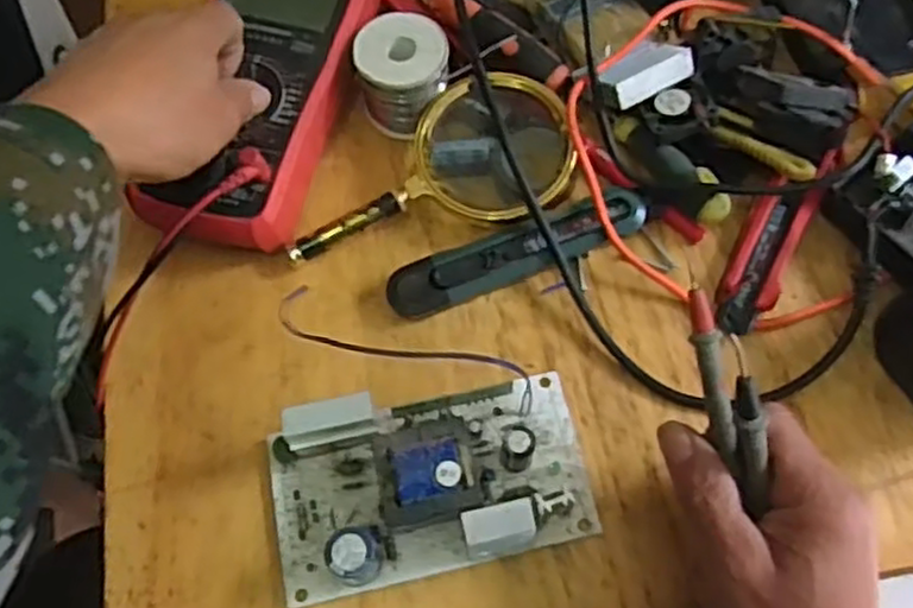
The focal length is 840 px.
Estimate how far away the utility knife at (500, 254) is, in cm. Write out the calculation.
Edge pixels: (388, 302), (647, 206)
Real size across the view ≈ 15.2 cm
Size in pixels = √((647 - 388)² + (302 - 206)²) = 276 px
Distance = focal length × real size / size in pixels = 840 × 15.2 / 276 = 46.3 cm
